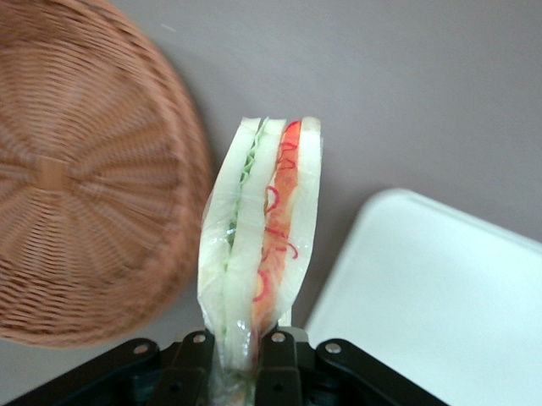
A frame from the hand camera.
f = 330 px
- How much distance separates the camera from the sandwich at x=263, y=228, in metres?
= 0.14
- Say the depth of the basket at x=76, y=178. [metres]
= 0.29
- Give an estimate of the distance between the sandwich at x=263, y=228 and the basket at x=76, y=178. [metres]
= 0.23
- In this picture, how far from the camera is the surface at x=525, y=57, in metres?
= 0.26
- need distance the tray at x=440, y=288 to the surface at x=417, y=355
[metres]
= 0.07
- How far into the scene is the surface at x=373, y=133, counting from the camera, in metres?
= 0.28
- Tell me the distance from the camera to the tray at x=440, y=288. [metres]
= 0.30
